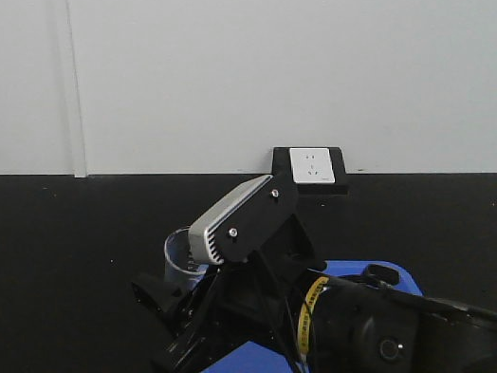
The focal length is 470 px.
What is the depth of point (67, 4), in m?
0.904
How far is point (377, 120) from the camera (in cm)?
102.1
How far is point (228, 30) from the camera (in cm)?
93.5
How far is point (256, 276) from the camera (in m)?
0.323
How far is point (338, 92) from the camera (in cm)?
99.3
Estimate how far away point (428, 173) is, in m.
1.067
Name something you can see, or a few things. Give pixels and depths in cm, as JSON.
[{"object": "white socket in black box", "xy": [301, 170], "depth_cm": 99.1}]
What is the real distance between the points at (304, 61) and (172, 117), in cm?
30.2
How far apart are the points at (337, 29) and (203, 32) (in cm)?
26.9
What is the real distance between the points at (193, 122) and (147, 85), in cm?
12.9
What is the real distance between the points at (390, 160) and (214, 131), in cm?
41.1
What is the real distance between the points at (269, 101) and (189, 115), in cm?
17.5
